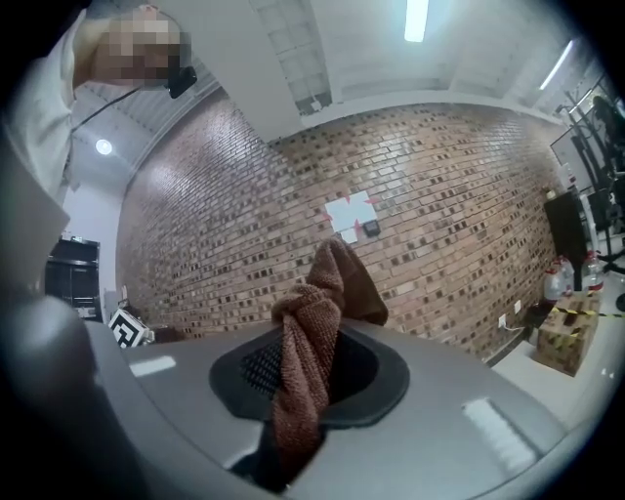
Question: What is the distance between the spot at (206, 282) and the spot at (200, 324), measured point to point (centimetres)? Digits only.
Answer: 44.8

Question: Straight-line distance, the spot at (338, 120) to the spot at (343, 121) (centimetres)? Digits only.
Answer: 4.8

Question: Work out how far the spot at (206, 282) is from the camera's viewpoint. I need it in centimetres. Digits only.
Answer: 116.6

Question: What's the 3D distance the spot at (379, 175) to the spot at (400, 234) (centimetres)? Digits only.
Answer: 45.0

